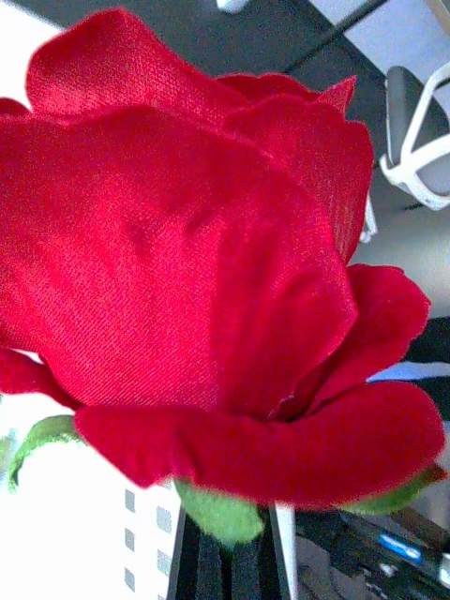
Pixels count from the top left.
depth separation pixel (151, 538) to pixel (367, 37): 1.8 metres
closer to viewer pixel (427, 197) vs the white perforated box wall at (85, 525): the white perforated box wall at (85, 525)
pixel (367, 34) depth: 2.0 metres
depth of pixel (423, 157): 1.3 metres
